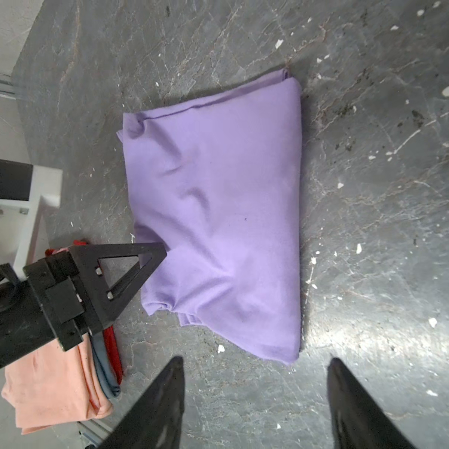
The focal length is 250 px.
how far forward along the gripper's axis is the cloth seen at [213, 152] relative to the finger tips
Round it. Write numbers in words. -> Seventeen centimetres.
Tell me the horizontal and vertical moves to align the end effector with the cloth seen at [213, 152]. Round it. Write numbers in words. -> Left: four centimetres, up: four centimetres.
